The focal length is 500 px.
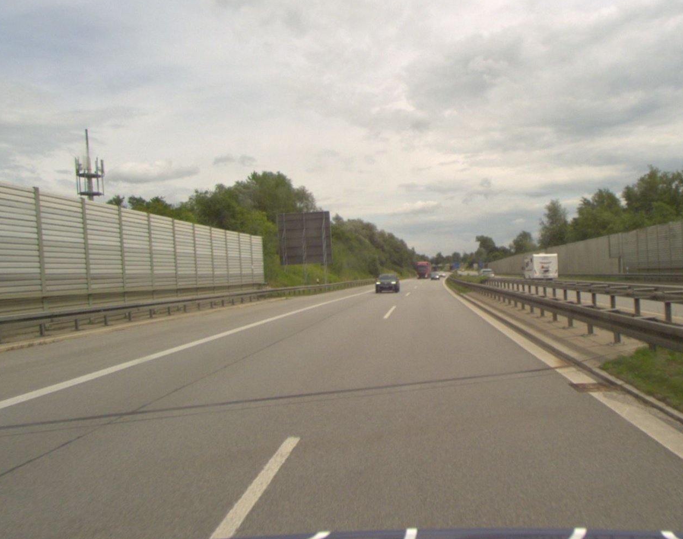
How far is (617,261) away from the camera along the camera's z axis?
4602cm

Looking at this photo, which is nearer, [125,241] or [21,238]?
[21,238]

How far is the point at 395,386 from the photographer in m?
7.24

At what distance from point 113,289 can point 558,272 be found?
3698 centimetres

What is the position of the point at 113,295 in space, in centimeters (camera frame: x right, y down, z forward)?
(-780, 95, 1892)

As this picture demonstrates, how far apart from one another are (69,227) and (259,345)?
8.89 m

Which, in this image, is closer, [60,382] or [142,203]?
[60,382]

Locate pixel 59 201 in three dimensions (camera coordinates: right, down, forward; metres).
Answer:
(-8.46, -2.08, 16.93)

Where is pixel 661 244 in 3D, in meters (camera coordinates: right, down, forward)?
(25.47, -1.99, 36.09)

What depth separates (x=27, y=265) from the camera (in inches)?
610

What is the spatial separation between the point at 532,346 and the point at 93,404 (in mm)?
7927

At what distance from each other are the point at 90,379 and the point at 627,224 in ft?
177

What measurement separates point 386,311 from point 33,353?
478 inches

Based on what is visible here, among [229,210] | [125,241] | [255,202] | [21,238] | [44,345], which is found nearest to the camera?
[44,345]

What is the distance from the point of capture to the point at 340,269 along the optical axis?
77.2m

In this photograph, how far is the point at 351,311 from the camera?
69.0 ft

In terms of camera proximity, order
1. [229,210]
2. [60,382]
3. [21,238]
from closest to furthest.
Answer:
[60,382] < [21,238] < [229,210]

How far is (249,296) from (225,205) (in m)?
21.2

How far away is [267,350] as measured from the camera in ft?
37.2

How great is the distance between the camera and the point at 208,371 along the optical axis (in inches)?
356

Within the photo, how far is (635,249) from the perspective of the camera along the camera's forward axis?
4122 cm

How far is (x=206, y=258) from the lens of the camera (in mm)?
26785

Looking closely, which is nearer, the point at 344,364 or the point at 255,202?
the point at 344,364
